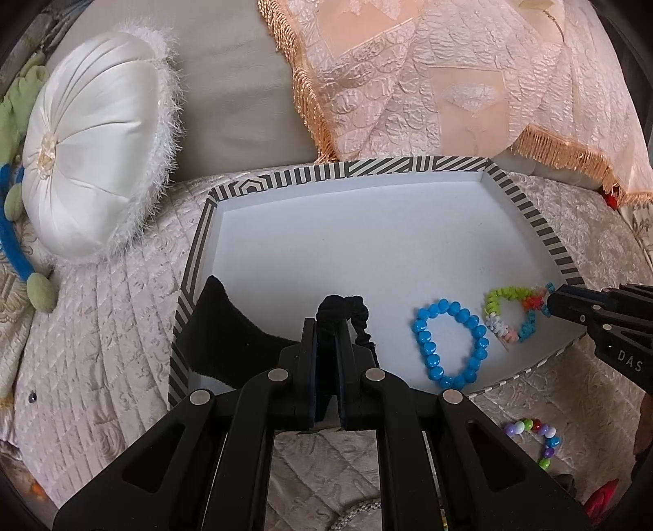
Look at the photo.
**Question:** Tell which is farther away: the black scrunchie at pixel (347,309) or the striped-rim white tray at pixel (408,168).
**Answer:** The farther one is the striped-rim white tray.

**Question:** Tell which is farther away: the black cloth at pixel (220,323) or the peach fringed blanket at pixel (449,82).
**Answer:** The farther one is the peach fringed blanket.

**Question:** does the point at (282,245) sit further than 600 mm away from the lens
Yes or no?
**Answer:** no

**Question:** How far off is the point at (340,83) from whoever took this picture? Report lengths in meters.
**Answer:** Estimated at 0.230 m.

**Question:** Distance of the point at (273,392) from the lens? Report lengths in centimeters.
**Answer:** That's 7.1 cm.

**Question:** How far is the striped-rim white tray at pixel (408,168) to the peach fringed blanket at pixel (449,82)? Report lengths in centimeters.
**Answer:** 13.4 cm

